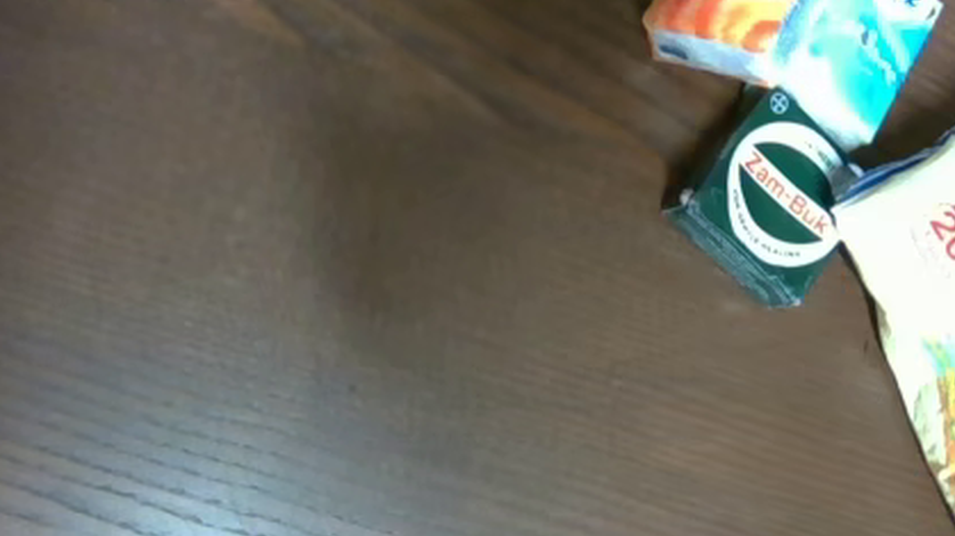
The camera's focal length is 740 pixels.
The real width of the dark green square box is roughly 6 centimeters.
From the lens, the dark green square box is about 28 centimeters away.
